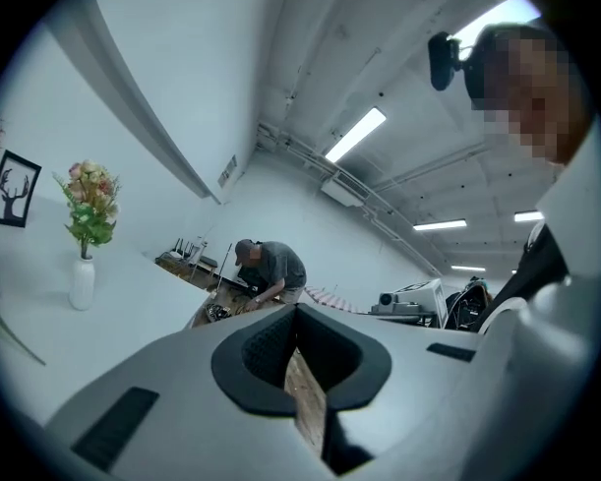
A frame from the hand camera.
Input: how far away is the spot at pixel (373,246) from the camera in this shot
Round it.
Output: Approximately 390 centimeters.
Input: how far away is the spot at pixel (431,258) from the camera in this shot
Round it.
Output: Approximately 430 centimeters.
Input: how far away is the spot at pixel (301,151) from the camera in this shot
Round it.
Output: Approximately 275 centimeters.
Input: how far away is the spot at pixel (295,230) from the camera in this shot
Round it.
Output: Approximately 324 centimeters.
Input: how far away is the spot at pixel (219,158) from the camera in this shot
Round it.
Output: Approximately 170 centimeters.
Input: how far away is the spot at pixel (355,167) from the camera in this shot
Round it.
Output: Approximately 278 centimeters.
